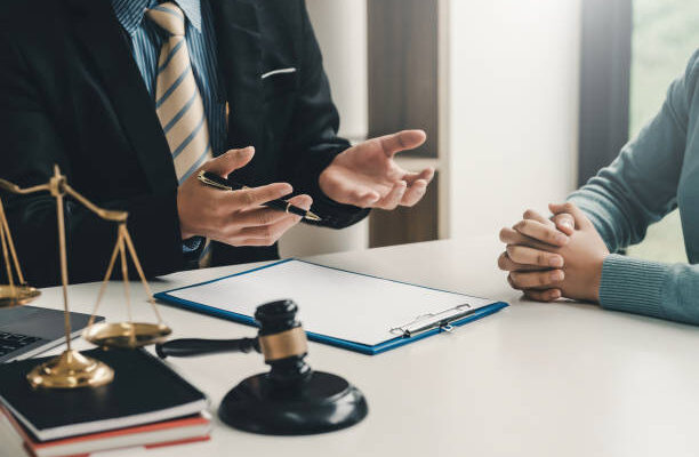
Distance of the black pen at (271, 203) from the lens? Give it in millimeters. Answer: Approx. 1094mm.
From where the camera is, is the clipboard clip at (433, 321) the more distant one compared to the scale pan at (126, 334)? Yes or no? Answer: Yes.
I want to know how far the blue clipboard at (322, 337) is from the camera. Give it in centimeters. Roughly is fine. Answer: Approx. 95cm.
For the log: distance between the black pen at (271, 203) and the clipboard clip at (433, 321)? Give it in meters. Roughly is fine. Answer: Approx. 0.21m.
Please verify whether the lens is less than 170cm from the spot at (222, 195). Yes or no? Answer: Yes.
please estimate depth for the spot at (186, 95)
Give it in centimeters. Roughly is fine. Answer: Approx. 139cm.
